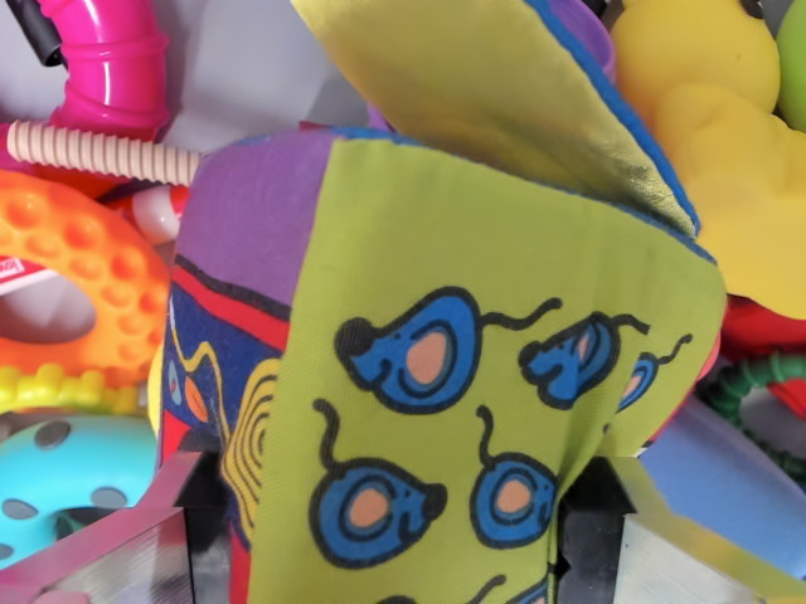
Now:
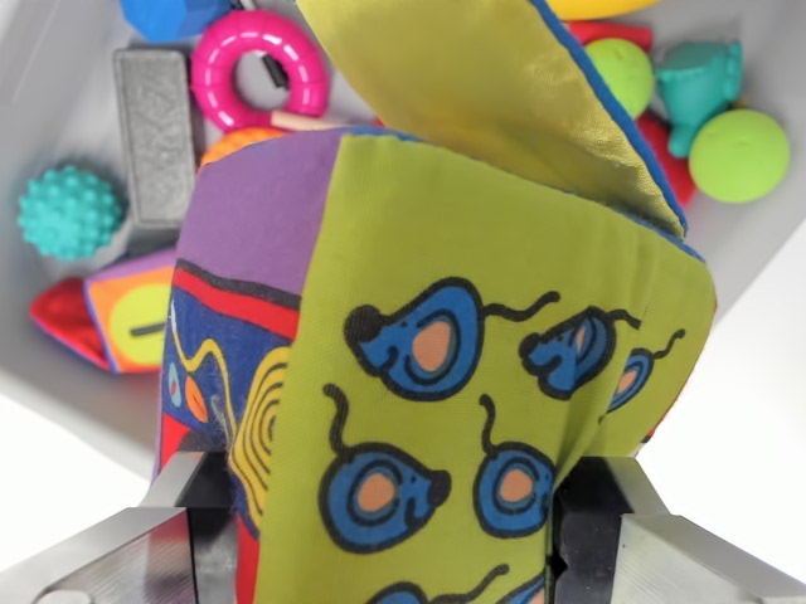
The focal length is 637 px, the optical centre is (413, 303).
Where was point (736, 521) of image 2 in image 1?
out of view
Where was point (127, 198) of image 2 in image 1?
out of view
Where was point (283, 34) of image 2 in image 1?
out of view
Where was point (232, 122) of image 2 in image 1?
out of view
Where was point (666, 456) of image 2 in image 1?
out of view
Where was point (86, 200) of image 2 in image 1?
out of view
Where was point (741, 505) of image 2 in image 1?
out of view
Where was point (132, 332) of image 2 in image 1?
out of view
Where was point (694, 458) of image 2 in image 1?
out of view
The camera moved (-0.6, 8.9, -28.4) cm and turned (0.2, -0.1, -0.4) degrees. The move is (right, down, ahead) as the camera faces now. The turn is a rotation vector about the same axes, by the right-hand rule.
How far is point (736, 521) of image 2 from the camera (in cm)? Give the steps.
In image 1: out of view, so can't triangulate
Estimated depth ≈ 58.4 cm
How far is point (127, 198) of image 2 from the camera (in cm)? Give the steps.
In image 1: out of view, so can't triangulate
Estimated depth ≈ 50.6 cm
